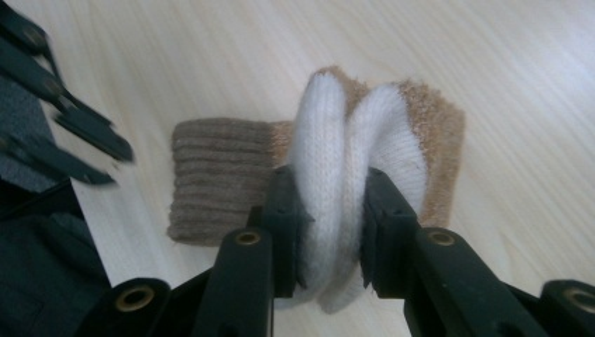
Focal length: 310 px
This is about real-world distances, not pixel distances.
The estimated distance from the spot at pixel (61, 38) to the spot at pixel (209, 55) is 5.3 inches.
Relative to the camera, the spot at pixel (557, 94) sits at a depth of 9.8 inches.
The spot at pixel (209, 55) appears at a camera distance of 10.5 inches.
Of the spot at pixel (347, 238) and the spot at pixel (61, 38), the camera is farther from the spot at pixel (61, 38).
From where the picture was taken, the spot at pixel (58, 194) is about 14.6 inches away.
